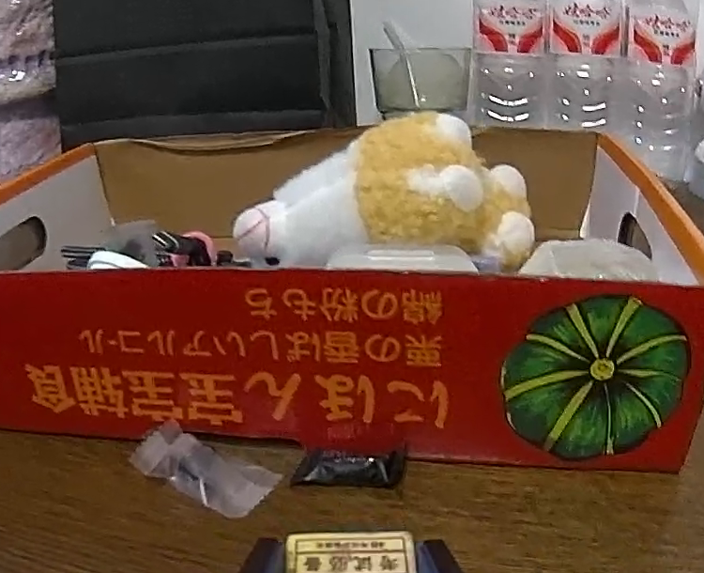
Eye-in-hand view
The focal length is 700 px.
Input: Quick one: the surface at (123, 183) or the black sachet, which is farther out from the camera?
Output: surface at (123, 183)
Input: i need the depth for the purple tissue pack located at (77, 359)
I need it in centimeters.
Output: No purple tissue pack visible.
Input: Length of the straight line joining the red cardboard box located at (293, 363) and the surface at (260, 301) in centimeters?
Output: 2.4
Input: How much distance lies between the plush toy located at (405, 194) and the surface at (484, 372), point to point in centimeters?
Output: 9.7
